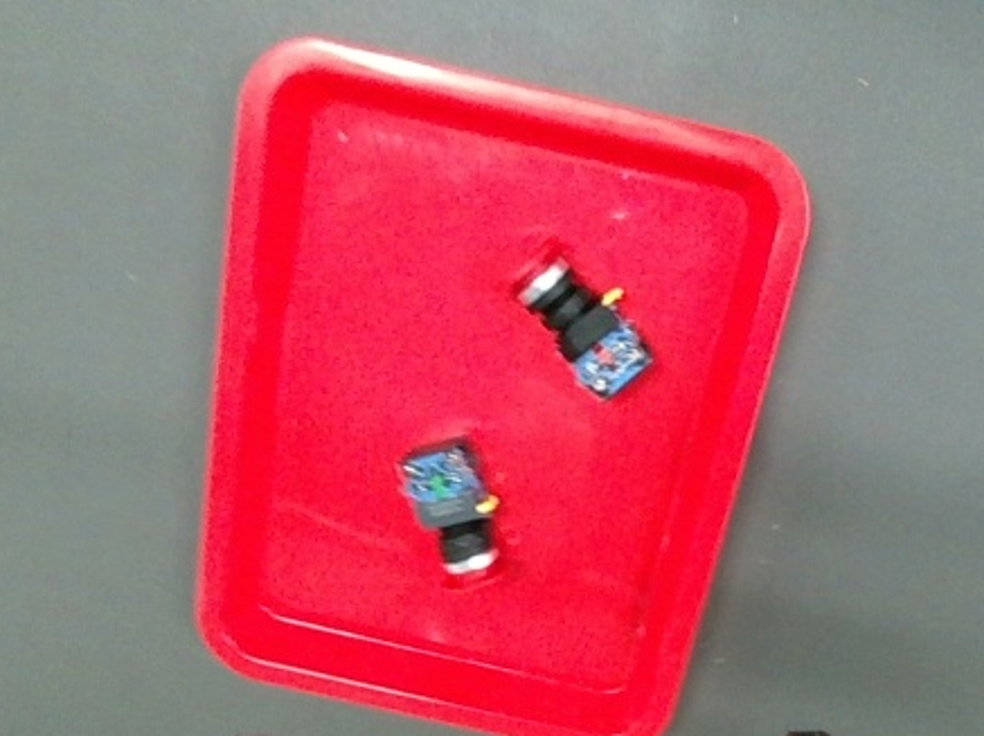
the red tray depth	42.6 centimeters
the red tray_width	26.6 centimeters
